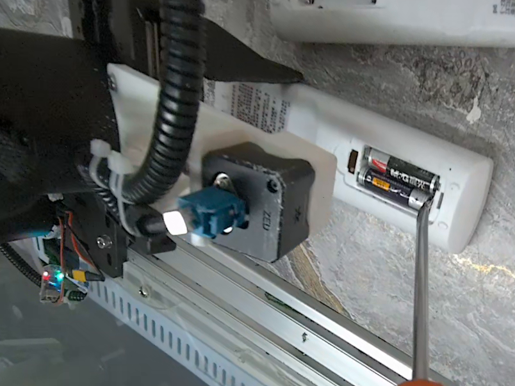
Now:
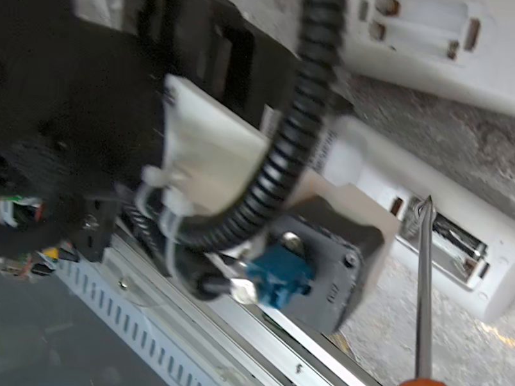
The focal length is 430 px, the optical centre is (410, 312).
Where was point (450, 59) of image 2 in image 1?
[373, 3]
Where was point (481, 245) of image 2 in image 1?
[434, 177]
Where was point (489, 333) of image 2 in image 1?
[463, 264]
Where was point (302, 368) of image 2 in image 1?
[307, 336]
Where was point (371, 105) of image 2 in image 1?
[318, 70]
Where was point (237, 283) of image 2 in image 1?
[173, 226]
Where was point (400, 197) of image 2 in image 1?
[355, 149]
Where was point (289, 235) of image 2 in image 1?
[220, 176]
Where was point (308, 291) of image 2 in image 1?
[246, 225]
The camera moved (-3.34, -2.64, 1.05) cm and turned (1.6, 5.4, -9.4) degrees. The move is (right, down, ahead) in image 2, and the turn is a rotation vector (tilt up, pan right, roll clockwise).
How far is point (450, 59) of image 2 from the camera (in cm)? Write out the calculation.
In image 1: (373, 3)
Lens distortion: small, but non-square pixels can throw off triangulation
Estimated depth ~ 19.9 cm
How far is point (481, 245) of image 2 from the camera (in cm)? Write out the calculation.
In image 1: (434, 177)
Lens distortion: small, but non-square pixels can throw off triangulation
Estimated depth ~ 21.0 cm
